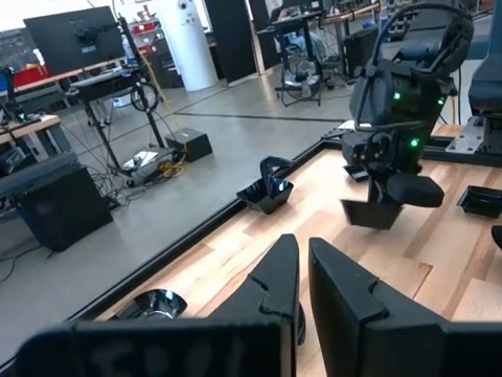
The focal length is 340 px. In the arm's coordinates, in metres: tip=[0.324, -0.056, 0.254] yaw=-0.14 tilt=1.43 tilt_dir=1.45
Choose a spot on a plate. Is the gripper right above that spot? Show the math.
Plate: pixel (374, 213)
Where the gripper would land: below the picture
Error right in the picture ~ 0.108 m
Error up in the picture ~ 0.332 m
Picture right, in the arm's axes = (cos(yaw), sin(yaw)) = (cos(-0.14), sin(-0.14)) = (0.990, -0.140)
Picture up, in the arm's axes = (-sin(yaw), cos(yaw)) = (0.140, 0.990)
Move = error right * picture right + error up * picture up = 0.108 * (0.990, -0.140) + 0.332 * (0.140, 0.990) = (0.153, 0.314) m
New position = tip + move = (0.324, -0.056) + (0.153, 0.314) = (0.477, 0.258) m
Length of the move = sqrt(0.153**2 + 0.314**2) = 0.349 m
Lined up (within 0.02 m)? 0.349 >= 0.02, so no
